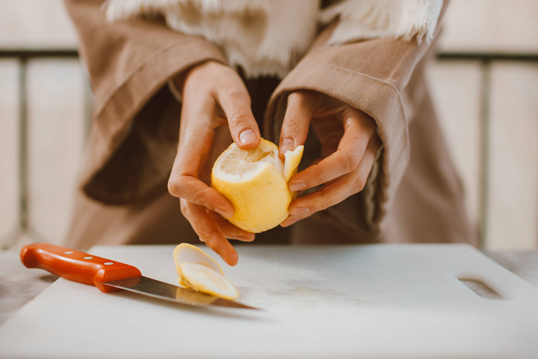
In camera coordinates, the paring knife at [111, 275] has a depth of 325 mm.
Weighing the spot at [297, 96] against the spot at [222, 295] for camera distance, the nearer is the spot at [222, 295].
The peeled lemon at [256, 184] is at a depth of 307 mm.
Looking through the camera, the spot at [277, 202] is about 319 mm away.
